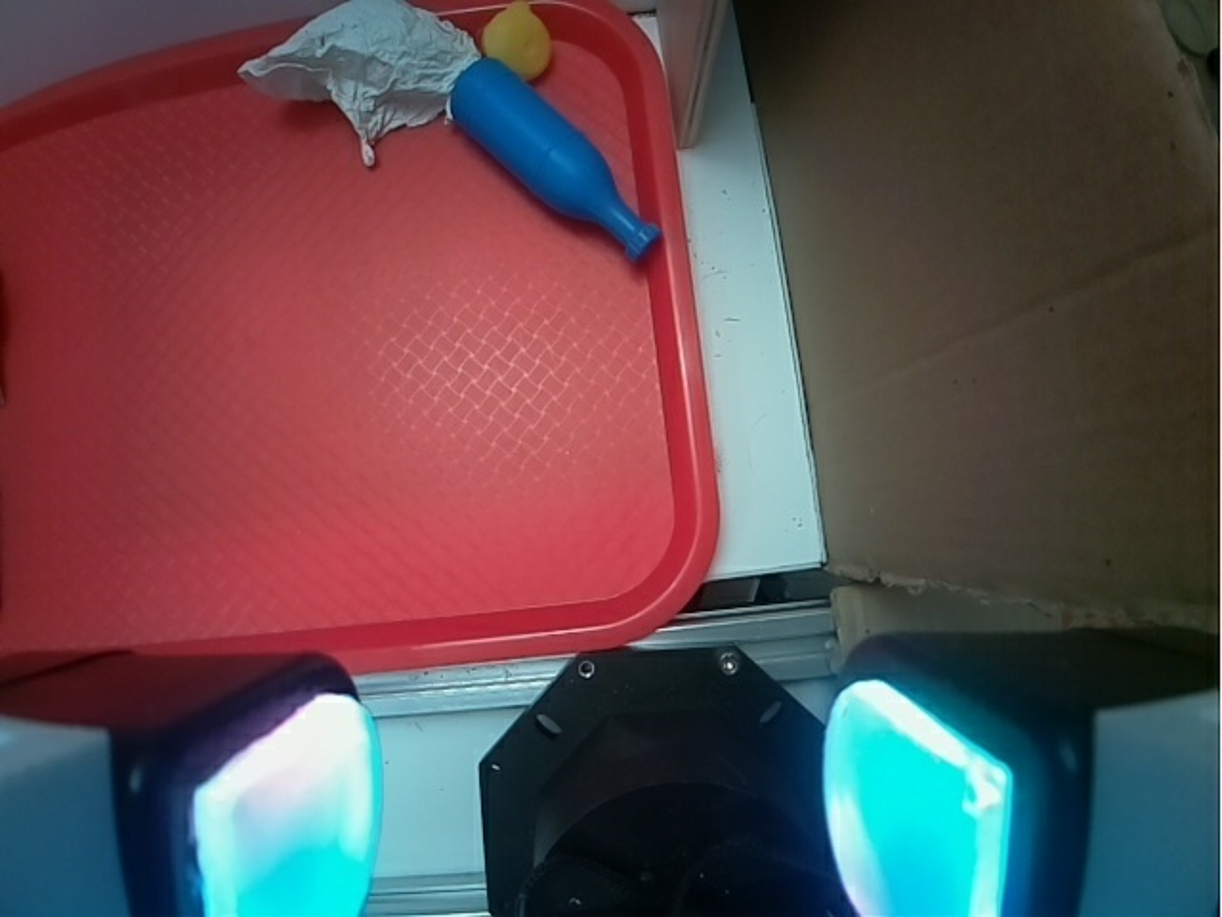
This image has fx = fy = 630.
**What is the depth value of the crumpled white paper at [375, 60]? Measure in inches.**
It's 10.2 in away.

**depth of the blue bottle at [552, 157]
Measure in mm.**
Approximately 264 mm.

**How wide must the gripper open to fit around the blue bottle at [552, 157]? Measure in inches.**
1.3 in, roughly.

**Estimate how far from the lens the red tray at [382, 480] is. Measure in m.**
Depth: 0.284 m.

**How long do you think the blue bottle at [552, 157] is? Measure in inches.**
It measures roughly 4.5 in.

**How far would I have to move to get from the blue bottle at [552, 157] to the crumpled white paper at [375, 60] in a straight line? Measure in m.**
That's roughly 0.088 m.

